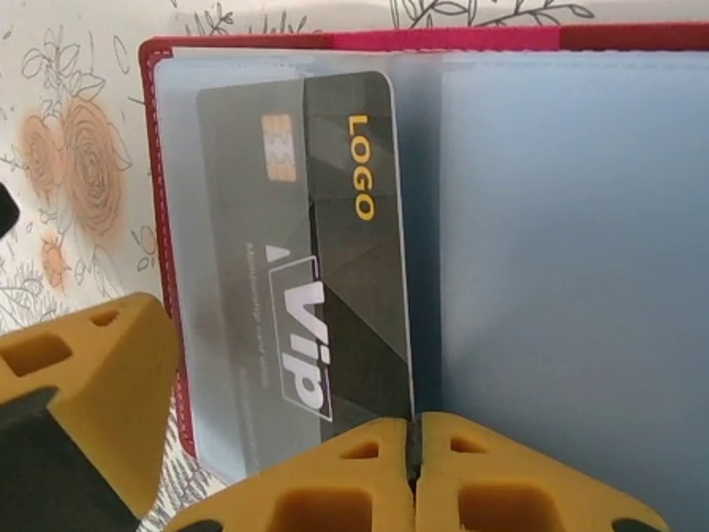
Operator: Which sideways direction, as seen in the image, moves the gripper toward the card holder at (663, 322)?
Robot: Right
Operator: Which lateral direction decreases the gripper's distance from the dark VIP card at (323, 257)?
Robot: Left
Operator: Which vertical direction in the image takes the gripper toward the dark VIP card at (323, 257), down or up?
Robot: Up
